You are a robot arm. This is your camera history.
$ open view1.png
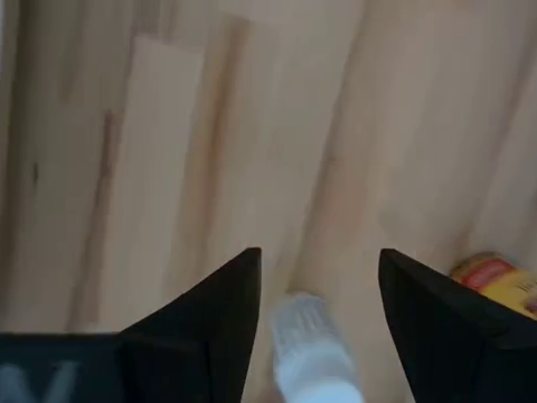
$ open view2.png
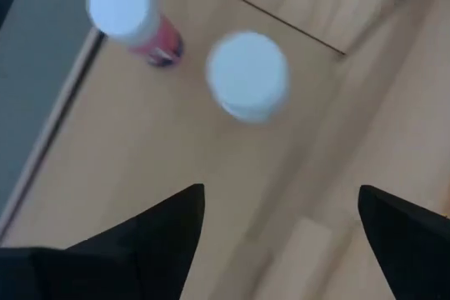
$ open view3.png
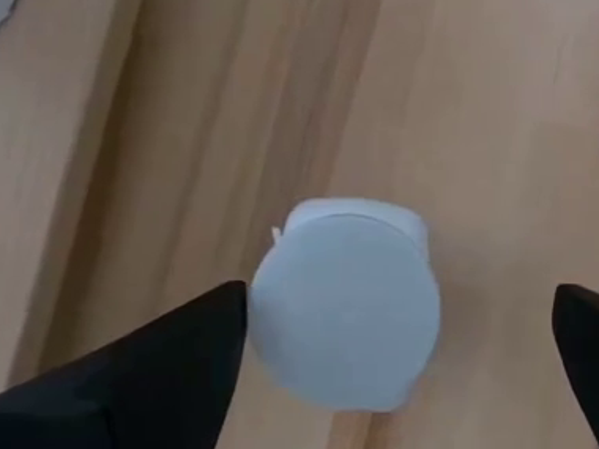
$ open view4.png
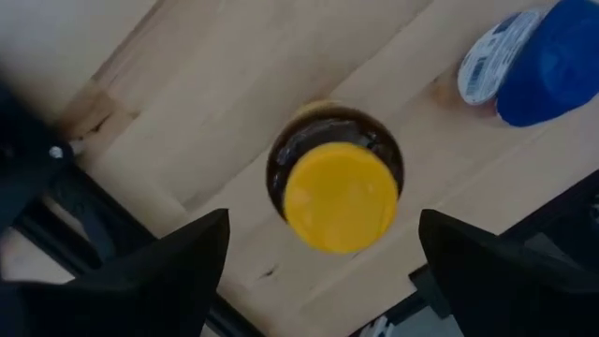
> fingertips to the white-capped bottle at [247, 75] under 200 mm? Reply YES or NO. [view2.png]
YES.
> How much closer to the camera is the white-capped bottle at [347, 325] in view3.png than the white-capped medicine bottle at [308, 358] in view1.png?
117 mm.
